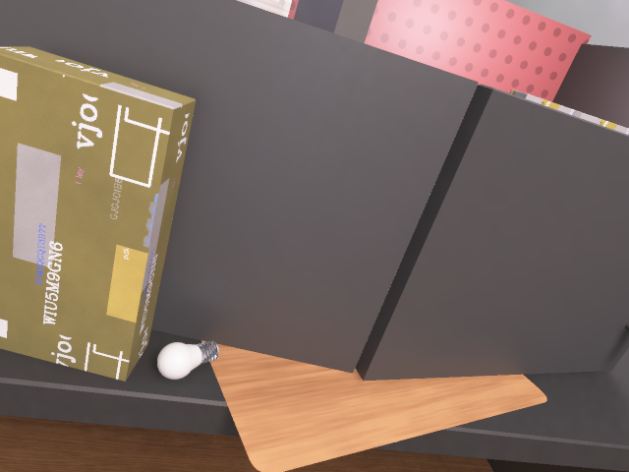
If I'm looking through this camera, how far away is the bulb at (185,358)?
Looks like 28.6cm.
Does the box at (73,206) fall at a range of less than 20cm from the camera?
no
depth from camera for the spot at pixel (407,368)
About 35.9cm.
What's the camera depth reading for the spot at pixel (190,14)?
24.7cm, roughly.
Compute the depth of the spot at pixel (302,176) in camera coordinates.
Looks like 28.8cm.
